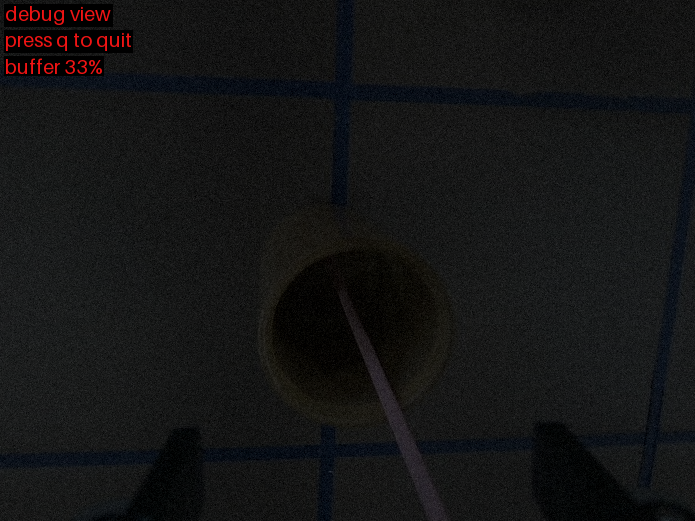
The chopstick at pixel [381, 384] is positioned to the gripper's right.
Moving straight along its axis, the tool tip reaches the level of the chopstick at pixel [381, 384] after 7 centimetres.
